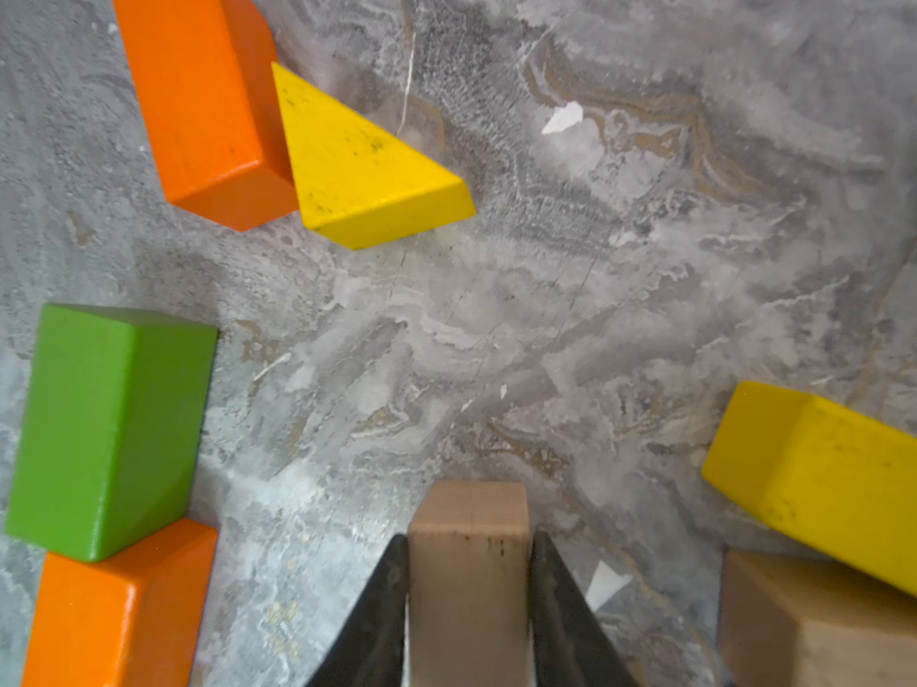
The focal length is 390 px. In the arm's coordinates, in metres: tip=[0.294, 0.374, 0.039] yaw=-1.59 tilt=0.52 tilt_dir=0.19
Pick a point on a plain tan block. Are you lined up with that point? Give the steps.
Plain tan block: at (470, 526)
Where the gripper would land: (475, 556)
Gap right in the picture ≈ 0.001 m
Gap up in the picture ≈ 0.013 m
Picture right, in the arm's axes = (cos(yaw), sin(yaw)) = (cos(-1.59), sin(-1.59)) = (-0.019, -1.000)
Picture up, in the arm's axes = (-sin(yaw), cos(yaw)) = (1.000, -0.019)
Move = gap right * picture right + gap up * picture up = 0.001 * (-0.019, -1.000) + 0.013 * (1.000, -0.019) = (0.013, -0.001) m
New position = tip + move = (0.294, 0.374) + (0.013, -0.001) = (0.307, 0.373) m
Distance to move = sqrt(0.013^2 + (-0.001)^2) = 0.013 m
Lined up (within 0.02 m)? 0.013 < 0.02, so yes
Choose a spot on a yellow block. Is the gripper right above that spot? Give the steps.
Yellow block: at (824, 495)
Where the gripper would land: (475, 556)
Gap right in the picture ≈ 0.076 m
Gap up in the picture ≈ 0.019 m
Picture right, in the arm's axes = (cos(yaw), sin(yaw)) = (cos(-1.59), sin(-1.59)) = (-0.019, -1.000)
Picture up, in the arm's axes = (-sin(yaw), cos(yaw)) = (1.000, -0.019)
Move = gap right * picture right + gap up * picture up = 0.076 * (-0.019, -1.000) + 0.019 * (1.000, -0.019) = (0.018, -0.076) m
New position = tip + move = (0.294, 0.374) + (0.018, -0.076) = (0.312, 0.298) m
Distance to move = sqrt(0.018^2 + (-0.076)^2) = 0.078 m
Lined up (within 0.02 m)? 0.078 >= 0.02, so no
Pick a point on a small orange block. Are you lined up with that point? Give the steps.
Small orange block: at (119, 608)
Where the gripper would land: (475, 556)
Gap right in the picture ≈ -0.094 m
Gap up in the picture ≈ -0.017 m
Picture right, in the arm's axes = (cos(yaw), sin(yaw)) = (cos(-1.59), sin(-1.59)) = (-0.019, -1.000)
Picture up, in the arm's axes = (-sin(yaw), cos(yaw)) = (1.000, -0.019)
Move = gap right * picture right + gap up * picture up = -0.094 * (-0.019, -1.000) + (-0.017) * (1.000, -0.019) = (-0.015, 0.094) m
New position = tip + move = (0.294, 0.374) + (-0.015, 0.094) = (0.279, 0.468) m
Distance to move = sqrt((-0.015)^2 + 0.094^2) = 0.095 m
Lined up (within 0.02 m)? 0.095 >= 0.02, so no
